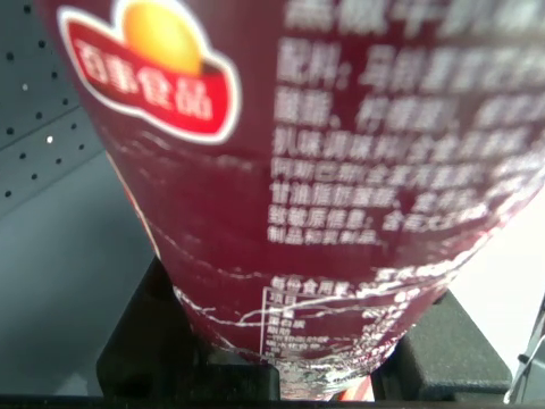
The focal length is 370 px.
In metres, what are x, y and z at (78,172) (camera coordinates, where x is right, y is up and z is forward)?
(-0.188, 0.031, 0.351)

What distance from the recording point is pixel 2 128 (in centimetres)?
27.1

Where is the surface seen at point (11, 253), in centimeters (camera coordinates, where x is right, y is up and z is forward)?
(-22.2, -4.2, 30.3)

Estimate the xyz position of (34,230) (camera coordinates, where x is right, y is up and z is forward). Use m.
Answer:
(-0.212, -0.023, 0.318)

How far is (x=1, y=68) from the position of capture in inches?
9.88

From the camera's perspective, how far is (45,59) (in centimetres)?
27.5

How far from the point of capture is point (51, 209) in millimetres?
330

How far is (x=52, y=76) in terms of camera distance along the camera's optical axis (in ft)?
0.954

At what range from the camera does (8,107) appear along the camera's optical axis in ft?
0.879

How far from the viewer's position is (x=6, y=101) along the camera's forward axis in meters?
0.264

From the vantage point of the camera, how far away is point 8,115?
0.888ft

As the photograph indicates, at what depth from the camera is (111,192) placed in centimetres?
36.6
